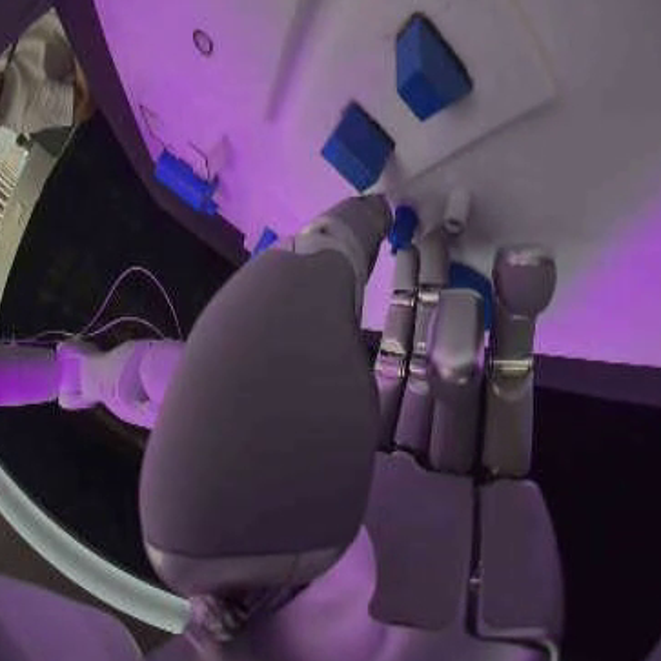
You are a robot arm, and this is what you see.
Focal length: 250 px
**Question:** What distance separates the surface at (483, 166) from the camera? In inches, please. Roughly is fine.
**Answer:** 3

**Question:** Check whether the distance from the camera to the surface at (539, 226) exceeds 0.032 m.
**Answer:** Yes

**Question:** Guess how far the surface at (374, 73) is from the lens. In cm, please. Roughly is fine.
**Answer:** 6

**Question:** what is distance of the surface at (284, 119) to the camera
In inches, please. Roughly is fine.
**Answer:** 4

